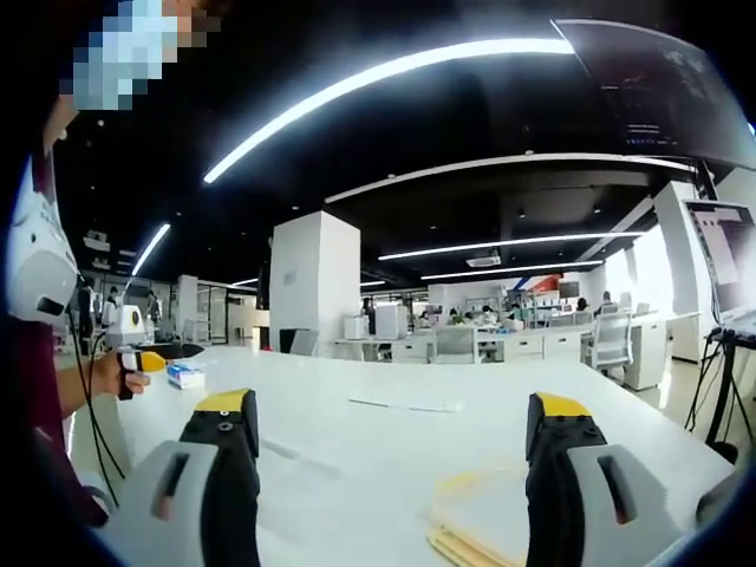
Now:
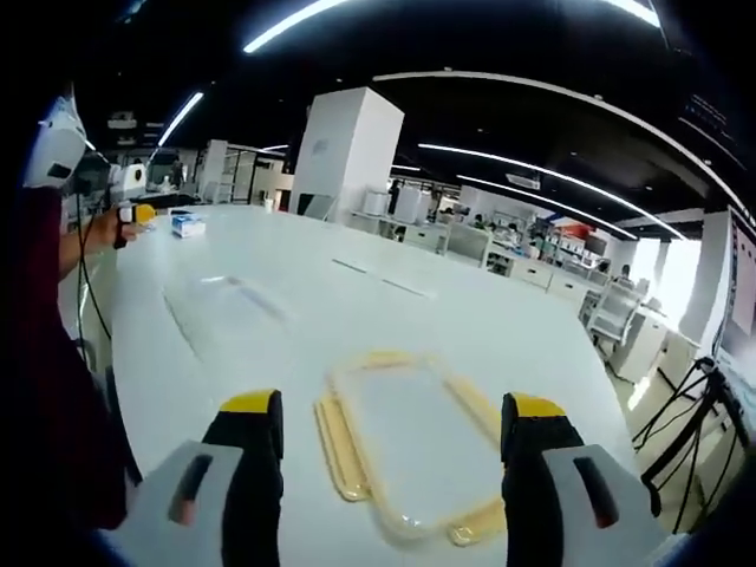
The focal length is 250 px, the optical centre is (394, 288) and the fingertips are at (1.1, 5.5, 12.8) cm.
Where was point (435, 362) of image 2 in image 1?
[505, 466]
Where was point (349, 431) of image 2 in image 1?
[480, 552]
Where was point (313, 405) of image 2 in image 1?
[430, 544]
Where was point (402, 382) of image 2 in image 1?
[490, 494]
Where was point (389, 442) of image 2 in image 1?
[514, 541]
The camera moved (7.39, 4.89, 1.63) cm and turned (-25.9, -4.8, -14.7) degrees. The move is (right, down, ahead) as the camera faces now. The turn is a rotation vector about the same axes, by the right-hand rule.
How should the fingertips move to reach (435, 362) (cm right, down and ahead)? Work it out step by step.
In image 1: (505, 466)
Lens distortion: too large to triangulate
Depth by eye ≈ 32.7 cm
Right of the camera ≈ 5.6 cm
Down from the camera ≈ 10.0 cm
Offset = (right, down, depth) − fingertips = (5.6, 10.0, 32.7) − (1.1, 5.5, 12.8) = (4.5, 4.5, 19.9) cm
Would the fingertips close on that exact spot? no
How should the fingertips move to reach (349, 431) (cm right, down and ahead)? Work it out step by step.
In image 1: (480, 552)
Lens distortion: too large to triangulate
Depth by eye ≈ 19.1 cm
Right of the camera ≈ -4.0 cm
Down from the camera ≈ 12.6 cm
Offset = (right, down, depth) − fingertips = (-4.0, 12.6, 19.1) − (1.1, 5.5, 12.8) = (-5.1, 7.1, 6.3) cm
Would the fingertips close on that exact spot? no
